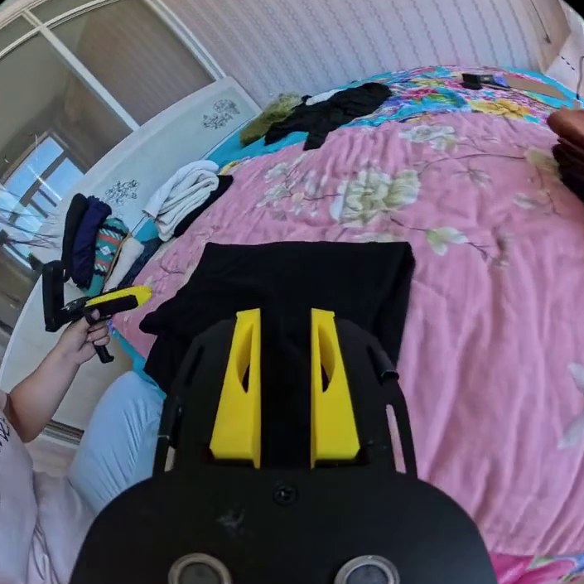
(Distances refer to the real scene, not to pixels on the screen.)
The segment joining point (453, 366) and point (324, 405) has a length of 203mm.
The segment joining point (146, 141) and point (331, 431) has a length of 1835mm.
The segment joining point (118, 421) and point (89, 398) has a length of 1382mm.
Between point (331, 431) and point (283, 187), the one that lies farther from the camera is point (283, 187).
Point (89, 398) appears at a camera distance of 1169mm.
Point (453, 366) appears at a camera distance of 196mm.
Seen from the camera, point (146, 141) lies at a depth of 1201mm.
